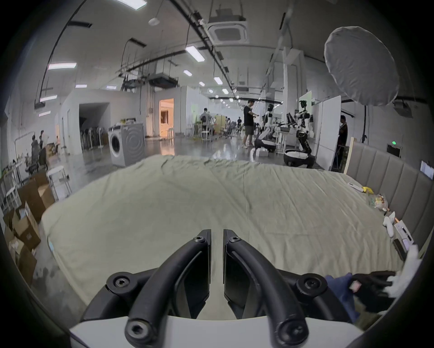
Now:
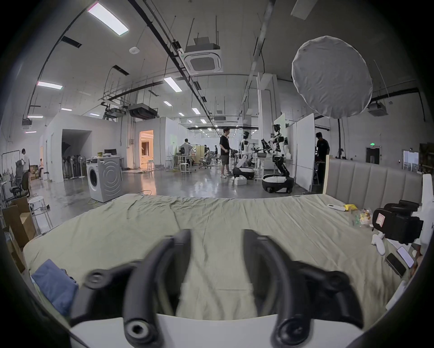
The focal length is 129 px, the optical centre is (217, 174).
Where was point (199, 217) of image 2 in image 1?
[235, 175]
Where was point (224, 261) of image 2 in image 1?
[267, 210]
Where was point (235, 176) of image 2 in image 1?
[257, 147]
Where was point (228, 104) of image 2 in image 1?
[252, 76]
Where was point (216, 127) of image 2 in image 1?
[238, 98]
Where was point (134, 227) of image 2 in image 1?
[172, 181]
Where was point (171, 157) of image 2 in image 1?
[192, 125]
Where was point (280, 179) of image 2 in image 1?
[302, 155]
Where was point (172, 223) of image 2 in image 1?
[211, 177]
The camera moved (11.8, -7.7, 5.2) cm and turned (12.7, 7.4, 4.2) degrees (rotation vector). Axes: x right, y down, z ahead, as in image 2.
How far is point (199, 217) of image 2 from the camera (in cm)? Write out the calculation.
Match in image 1: (235, 175)
Lens distortion: small
Without the rotation = (235, 175) rotated by (-12.7, -7.4, -4.2) degrees = (220, 203)
Disparity in x = 220 - 199 = 21 px
Pixels from centre = 220 - 217 = 3 px
Depth = (focal length * move right - pixels from centre * move ahead) / disparity = (129 * 11.8 - 3 * 5.2) / 21 = (1522.2 - 15.6) / 21 = 1506.6 / 21 = 71.7 cm
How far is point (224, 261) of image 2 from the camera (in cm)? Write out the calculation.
Match in image 1: (267, 210)
Lens distortion: too large to triangulate
Estimated depth ~ 37.7 cm
